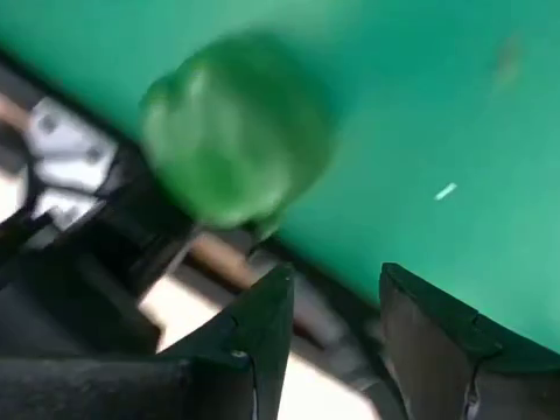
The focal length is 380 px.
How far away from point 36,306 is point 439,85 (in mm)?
204

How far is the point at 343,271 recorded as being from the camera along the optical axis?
0.875ft

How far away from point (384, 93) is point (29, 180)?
22.2 centimetres

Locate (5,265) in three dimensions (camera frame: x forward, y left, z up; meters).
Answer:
(0.134, 0.097, -0.020)

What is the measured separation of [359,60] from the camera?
19.6 cm

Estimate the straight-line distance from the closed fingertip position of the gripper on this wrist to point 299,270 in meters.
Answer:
0.14

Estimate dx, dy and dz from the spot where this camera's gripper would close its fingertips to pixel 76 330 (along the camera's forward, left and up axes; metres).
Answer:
(0.030, 0.088, -0.024)

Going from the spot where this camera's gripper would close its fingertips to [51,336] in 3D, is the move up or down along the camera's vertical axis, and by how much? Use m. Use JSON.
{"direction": "down", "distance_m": 0.023}

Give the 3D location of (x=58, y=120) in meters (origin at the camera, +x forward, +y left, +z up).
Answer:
(0.223, 0.129, 0.052)

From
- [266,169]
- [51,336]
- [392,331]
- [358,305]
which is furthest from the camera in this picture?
[358,305]

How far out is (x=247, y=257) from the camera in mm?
252

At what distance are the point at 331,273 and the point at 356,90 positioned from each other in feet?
0.42

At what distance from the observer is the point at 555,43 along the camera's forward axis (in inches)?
6.91

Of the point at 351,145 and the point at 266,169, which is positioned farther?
the point at 351,145

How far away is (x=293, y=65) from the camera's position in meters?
0.20

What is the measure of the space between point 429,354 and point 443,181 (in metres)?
0.17

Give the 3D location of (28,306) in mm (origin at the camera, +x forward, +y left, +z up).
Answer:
(127, 84, -32)

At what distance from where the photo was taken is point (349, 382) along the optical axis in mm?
236

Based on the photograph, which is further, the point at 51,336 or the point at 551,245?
the point at 551,245

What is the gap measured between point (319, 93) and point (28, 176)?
188 millimetres

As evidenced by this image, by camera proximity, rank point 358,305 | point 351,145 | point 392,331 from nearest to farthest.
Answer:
point 392,331, point 351,145, point 358,305

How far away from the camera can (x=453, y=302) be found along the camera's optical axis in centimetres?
7.8

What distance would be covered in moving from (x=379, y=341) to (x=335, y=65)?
0.568 ft

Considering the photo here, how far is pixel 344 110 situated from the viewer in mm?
211

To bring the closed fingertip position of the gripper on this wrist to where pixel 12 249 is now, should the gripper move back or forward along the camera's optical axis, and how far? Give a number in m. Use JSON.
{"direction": "forward", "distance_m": 0.035}

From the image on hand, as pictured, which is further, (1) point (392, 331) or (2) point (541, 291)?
(2) point (541, 291)

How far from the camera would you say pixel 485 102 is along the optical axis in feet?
0.64
